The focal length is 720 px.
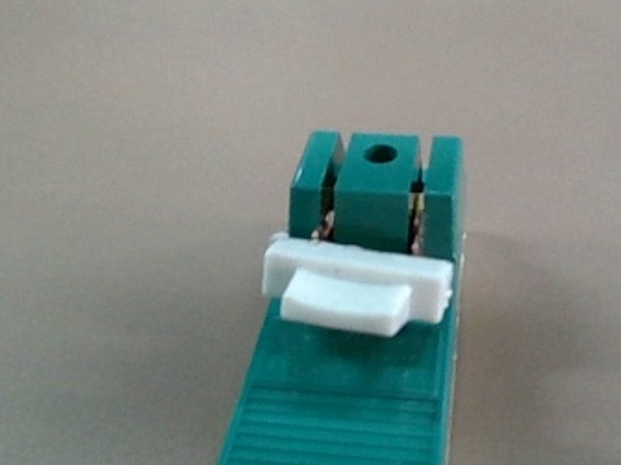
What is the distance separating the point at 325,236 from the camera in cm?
17.6

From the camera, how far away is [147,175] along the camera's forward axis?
0.268 meters

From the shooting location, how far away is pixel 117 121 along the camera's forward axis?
0.300 m

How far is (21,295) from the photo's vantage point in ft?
0.727

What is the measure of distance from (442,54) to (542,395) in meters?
0.194

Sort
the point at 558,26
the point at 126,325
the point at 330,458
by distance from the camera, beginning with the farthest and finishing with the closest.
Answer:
the point at 558,26 > the point at 126,325 > the point at 330,458

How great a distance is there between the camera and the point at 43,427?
183 mm

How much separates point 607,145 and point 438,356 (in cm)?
14.8

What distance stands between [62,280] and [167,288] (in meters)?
0.033

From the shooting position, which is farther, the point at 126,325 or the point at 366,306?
the point at 126,325

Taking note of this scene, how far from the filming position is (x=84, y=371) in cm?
19.6

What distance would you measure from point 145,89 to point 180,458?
0.191 metres

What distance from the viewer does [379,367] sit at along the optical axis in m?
0.148

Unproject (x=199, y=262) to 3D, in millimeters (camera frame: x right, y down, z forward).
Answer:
(-34, 9, 226)

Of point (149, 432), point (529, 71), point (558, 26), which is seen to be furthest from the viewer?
point (558, 26)

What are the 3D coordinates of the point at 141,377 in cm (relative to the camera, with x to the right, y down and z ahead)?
(-4.4, 3.8, 19.2)

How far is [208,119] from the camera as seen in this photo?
294mm

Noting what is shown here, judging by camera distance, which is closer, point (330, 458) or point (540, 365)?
point (330, 458)

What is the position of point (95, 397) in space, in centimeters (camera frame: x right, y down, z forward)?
(-5.4, 4.2, 18.8)

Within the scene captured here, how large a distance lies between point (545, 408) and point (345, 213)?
0.068 meters

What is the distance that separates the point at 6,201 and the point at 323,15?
0.604 feet

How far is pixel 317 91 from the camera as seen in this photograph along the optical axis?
12.04 inches
